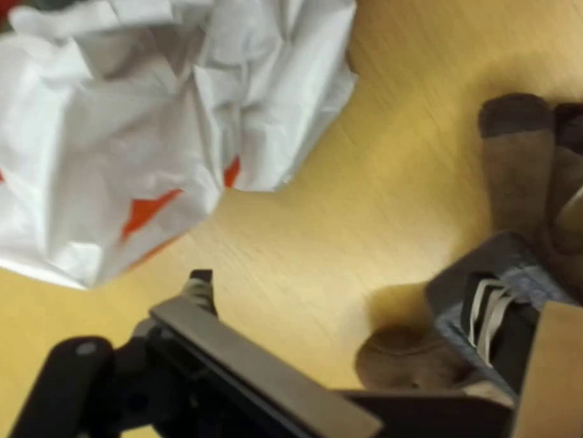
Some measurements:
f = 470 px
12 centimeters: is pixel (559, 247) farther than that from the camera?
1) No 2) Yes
2)
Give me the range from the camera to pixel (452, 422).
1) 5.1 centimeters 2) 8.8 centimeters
2)
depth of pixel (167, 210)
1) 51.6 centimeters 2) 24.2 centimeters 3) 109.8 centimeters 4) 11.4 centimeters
2)
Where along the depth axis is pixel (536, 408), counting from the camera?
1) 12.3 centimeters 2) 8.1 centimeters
2)
